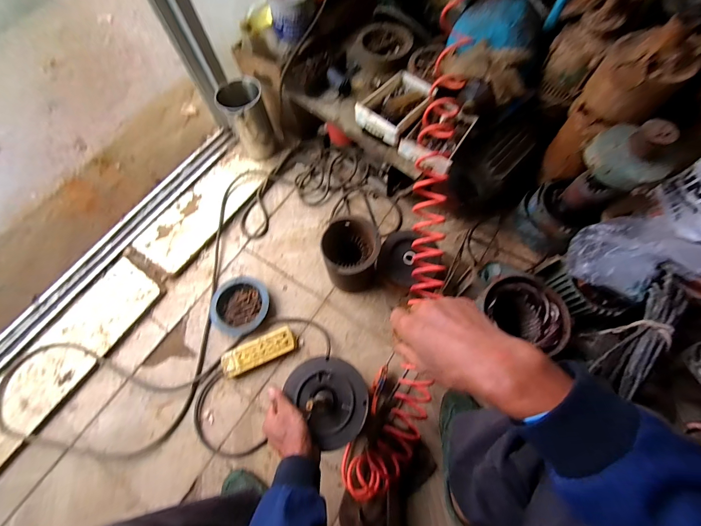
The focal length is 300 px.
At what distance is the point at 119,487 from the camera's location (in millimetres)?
707

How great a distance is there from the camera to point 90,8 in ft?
4.314

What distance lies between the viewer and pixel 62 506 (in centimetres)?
70.5

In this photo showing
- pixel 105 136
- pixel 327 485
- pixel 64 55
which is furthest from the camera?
pixel 64 55

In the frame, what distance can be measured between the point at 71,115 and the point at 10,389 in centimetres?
90.2

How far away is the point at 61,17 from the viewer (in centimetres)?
130.9

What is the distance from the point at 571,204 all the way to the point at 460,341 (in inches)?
27.03

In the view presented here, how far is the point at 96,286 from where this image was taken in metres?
0.888

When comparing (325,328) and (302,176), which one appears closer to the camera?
(325,328)

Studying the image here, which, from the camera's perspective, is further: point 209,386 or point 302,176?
point 302,176

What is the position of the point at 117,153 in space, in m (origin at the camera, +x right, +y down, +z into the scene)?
(-0.780, -0.368, 1.014)

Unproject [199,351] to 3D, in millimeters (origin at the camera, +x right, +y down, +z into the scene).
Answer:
(-407, 238, 813)

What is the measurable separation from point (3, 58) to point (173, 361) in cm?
148.6

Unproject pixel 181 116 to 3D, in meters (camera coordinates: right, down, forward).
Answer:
(-0.613, -0.532, 1.097)

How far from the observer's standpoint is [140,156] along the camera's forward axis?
3.372 feet

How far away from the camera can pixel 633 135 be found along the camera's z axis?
1.934 feet

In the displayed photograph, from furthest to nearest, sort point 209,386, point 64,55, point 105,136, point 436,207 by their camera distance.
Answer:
point 64,55 → point 105,136 → point 436,207 → point 209,386

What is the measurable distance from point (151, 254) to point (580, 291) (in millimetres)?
1152

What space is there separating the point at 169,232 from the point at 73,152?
44.5cm

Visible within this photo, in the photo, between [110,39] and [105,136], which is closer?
[105,136]

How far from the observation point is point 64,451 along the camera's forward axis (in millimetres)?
740

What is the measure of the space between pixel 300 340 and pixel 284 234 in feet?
1.088

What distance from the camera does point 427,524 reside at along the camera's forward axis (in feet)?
2.119
